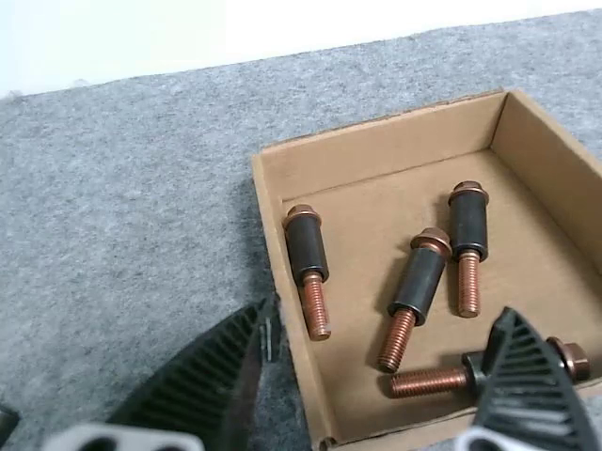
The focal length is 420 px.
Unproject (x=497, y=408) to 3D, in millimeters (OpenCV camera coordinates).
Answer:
(35, 35, 81)

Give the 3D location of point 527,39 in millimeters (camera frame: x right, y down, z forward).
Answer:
(178, -155, 353)

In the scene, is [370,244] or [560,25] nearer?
[370,244]

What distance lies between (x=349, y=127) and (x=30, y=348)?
0.663 ft

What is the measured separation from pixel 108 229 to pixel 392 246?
173 mm

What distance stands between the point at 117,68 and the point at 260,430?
34.9 cm

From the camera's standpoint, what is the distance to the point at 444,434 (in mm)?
135

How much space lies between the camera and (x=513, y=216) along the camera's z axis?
0.230 metres

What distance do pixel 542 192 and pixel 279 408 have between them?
0.175 metres

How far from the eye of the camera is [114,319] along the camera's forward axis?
21.9 centimetres

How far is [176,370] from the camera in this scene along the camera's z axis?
9.0cm

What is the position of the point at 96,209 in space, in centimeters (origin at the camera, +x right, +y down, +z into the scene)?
(-14.1, -1.0, 27.8)

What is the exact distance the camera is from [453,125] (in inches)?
9.73

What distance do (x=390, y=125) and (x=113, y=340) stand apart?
0.184 meters

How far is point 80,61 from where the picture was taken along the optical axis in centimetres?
38.1

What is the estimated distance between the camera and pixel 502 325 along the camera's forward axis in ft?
0.341

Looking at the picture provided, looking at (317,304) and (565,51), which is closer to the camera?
(317,304)

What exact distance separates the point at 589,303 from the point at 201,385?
181mm

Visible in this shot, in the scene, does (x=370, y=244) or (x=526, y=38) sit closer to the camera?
(x=370, y=244)

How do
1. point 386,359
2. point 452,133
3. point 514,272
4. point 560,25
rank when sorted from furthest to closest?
1. point 560,25
2. point 452,133
3. point 514,272
4. point 386,359

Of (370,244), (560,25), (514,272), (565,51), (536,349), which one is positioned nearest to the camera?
(536,349)

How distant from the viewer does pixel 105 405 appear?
190 mm

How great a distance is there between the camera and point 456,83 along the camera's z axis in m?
0.323
